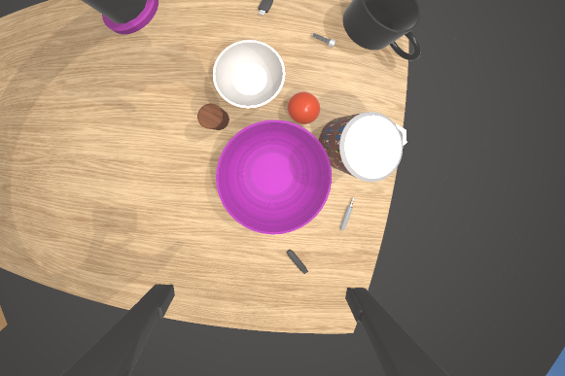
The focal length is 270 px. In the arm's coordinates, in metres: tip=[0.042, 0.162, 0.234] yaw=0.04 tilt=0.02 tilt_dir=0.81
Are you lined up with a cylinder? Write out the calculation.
Cylinder: at (213, 117)
Spot straight below the gripper: (259, 174)
Offset right in the image ≈ -0.052 m
Offset up in the image ≈ 0.074 m
Image right, in the arm's axes = (cos(yaw), sin(yaw)) = (cos(0.04), sin(0.04)) = (0.999, 0.040)
Image up, in the arm's axes = (-sin(yaw), cos(yaw)) = (-0.040, 0.999)
Move = offset right · image right + offset up · image up = -0.052 · (0.999, 0.040) + 0.074 · (-0.040, 0.999) = (-0.055, 0.072) m
New position = tip + move = (0.042, 0.162) + (-0.055, 0.072) = (-0.013, 0.234) m
Length of the move = √((-0.055)² + 0.072²) = 0.091 m
Lined up (within 0.02 m)? 0.091 ≥ 0.02, so no
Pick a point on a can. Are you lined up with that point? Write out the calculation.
Can: at (363, 145)
Spot straight below the gripper: (259, 174)
Offset right in the image ≈ 0.105 m
Offset up in the image ≈ 0.048 m
Image right, in the arm's axes = (cos(yaw), sin(yaw)) = (cos(0.04), sin(0.04)) = (0.999, 0.040)
Image up, in the arm's axes = (-sin(yaw), cos(yaw)) = (-0.040, 0.999)
Move = offset right · image right + offset up · image up = 0.105 · (0.999, 0.040) + 0.048 · (-0.040, 0.999) = (0.103, 0.052) m
New position = tip + move = (0.042, 0.162) + (0.103, 0.052) = (0.145, 0.214) m
Length of the move = √(0.103² + 0.052²) = 0.115 m
Lined up (within 0.02 m)? 0.115 ≥ 0.02, so no
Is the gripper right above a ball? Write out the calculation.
Ball: at (303, 108)
Spot straight below the gripper: (259, 174)
Offset right in the image ≈ 0.054 m
Offset up in the image ≈ 0.088 m
Image right, in the arm's axes = (cos(yaw), sin(yaw)) = (cos(0.04), sin(0.04)) = (0.999, 0.040)
Image up, in the arm's axes = (-sin(yaw), cos(yaw)) = (-0.040, 0.999)
Move = offset right · image right + offset up · image up = 0.054 · (0.999, 0.040) + 0.088 · (-0.040, 0.999) = (0.050, 0.090) m
New position = tip + move = (0.042, 0.162) + (0.050, 0.090) = (0.092, 0.252) m
Length of the move = √(0.050² + 0.090²) = 0.103 m
Lined up (within 0.02 m)? 0.103 ≥ 0.02, so no
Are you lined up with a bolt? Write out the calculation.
Bolt: at (325, 40)
Spot straight below the gripper: (259, 174)
Offset right in the image ≈ 0.089 m
Offset up in the image ≈ 0.193 m
Image right, in the arm's axes = (cos(yaw), sin(yaw)) = (cos(0.04), sin(0.04)) = (0.999, 0.040)
Image up, in the arm's axes = (-sin(yaw), cos(yaw)) = (-0.040, 0.999)
Move = offset right · image right + offset up · image up = 0.089 · (0.999, 0.040) + 0.193 · (-0.040, 0.999) = (0.081, 0.196) m
New position = tip + move = (0.042, 0.162) + (0.081, 0.196) = (0.123, 0.358) m
Length of the move = √(0.081² + 0.196²) = 0.212 m
Lined up (within 0.02 m)? 0.212 ≥ 0.02, so no
